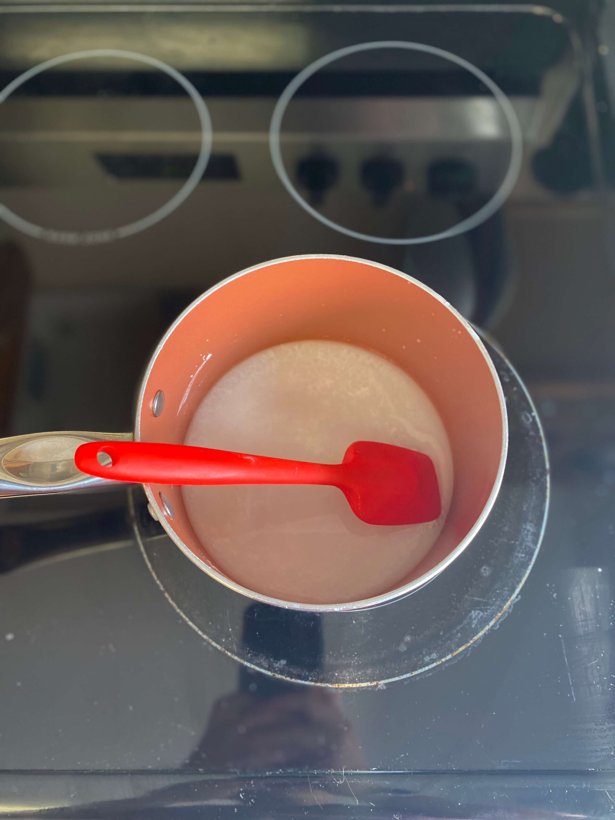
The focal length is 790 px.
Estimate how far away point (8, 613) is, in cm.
40.1
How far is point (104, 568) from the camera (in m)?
0.40
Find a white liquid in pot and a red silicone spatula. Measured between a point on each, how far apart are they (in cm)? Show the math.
White liquid in pot: at (312, 430), depth ≈ 41.4 cm
Red silicone spatula: at (357, 473), depth ≈ 38.1 cm
Offset across the image ≈ 2.9 cm
Depth offset = 41.4 - 38.1 = 3.3 cm
Distance = √(offset across the image² + depth offset²) = √(2.9² + 3.3²) = 4.4 cm
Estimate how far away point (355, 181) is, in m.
0.47
